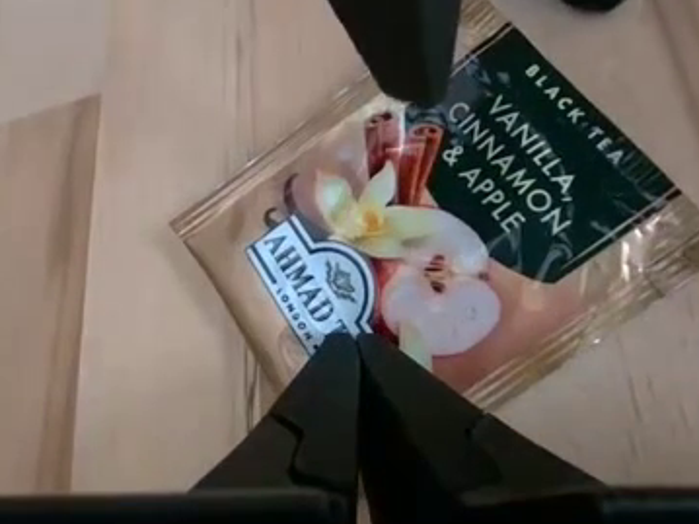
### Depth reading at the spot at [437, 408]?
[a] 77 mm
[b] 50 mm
[a]

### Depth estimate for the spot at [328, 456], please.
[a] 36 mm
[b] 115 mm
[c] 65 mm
[c]

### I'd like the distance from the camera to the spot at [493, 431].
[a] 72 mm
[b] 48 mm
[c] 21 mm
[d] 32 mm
[a]

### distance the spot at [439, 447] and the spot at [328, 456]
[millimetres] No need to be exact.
12 mm.

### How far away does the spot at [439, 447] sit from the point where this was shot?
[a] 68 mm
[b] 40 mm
[a]

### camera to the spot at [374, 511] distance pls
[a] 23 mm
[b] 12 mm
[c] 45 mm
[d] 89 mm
[d]

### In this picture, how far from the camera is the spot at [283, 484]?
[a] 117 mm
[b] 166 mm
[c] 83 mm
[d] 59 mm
[d]

